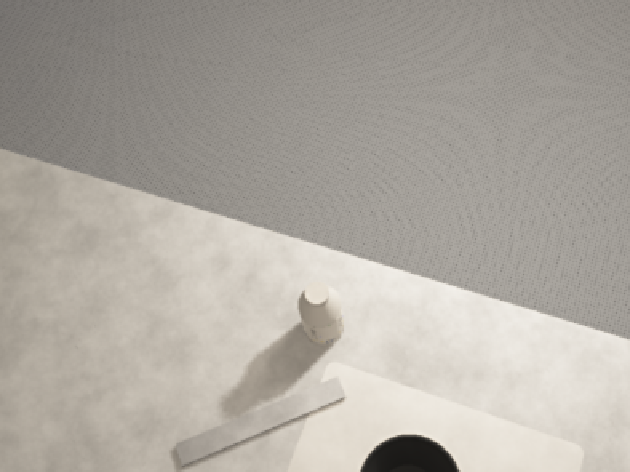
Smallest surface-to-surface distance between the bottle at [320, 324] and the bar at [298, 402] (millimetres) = 47
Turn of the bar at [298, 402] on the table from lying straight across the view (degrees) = 21
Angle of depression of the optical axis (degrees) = 66
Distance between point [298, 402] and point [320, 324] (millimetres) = 128
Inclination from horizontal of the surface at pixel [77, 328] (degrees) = 0
